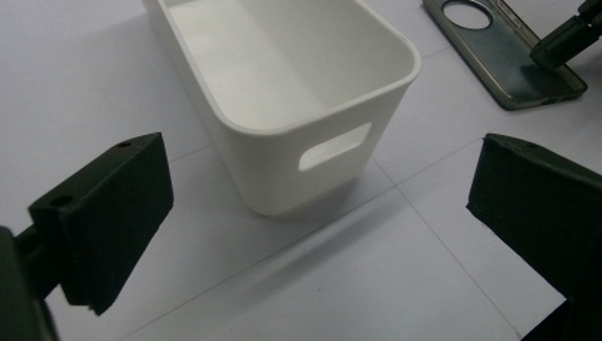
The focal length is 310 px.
How far away from the viewer does pixel column 497, row 252 sit?
Answer: About 7.6 inches from the camera.
What depth would a depth sensor at the camera report for pixel column 311, row 297?
Answer: Approximately 6.8 inches.
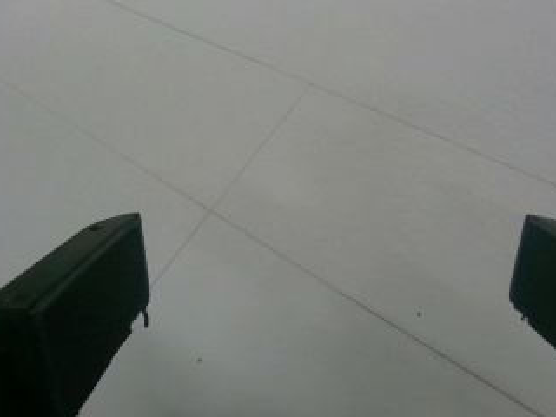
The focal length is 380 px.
How far away from the viewer does pixel column 58, row 47 sit?
Answer: About 10.7 inches from the camera.
What depth would a depth sensor at the camera report for pixel column 275, row 388?
Answer: Approximately 6.1 inches.
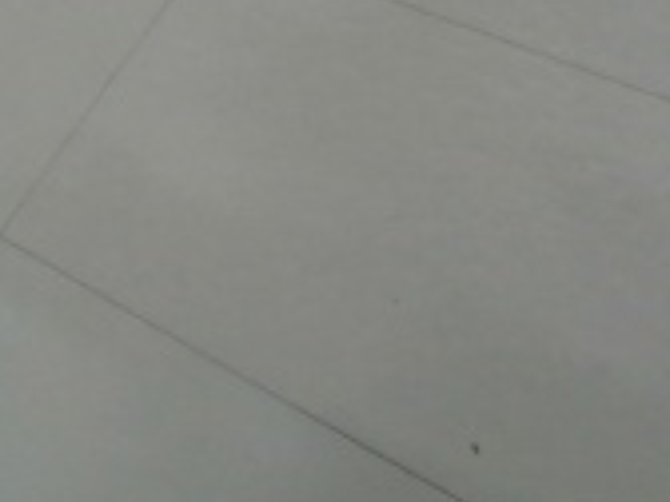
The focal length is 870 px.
How far away from the viewer does pixel column 293, row 245 sit?
Answer: About 7.2 inches from the camera.
What depth would a depth sensor at the camera report for pixel column 668, row 41?
Answer: Approximately 7.7 inches.
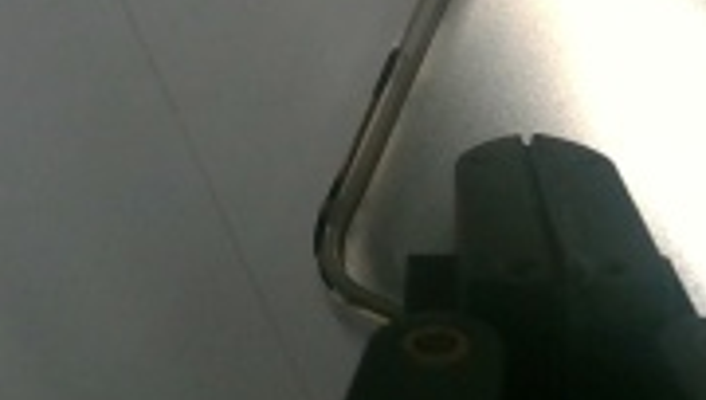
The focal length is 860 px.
How far away from the viewer does pixel column 209, row 249 sit?
Answer: About 4.9 inches from the camera.
What depth would a depth sensor at the camera report for pixel column 488, row 249?
Answer: Approximately 3.1 inches.
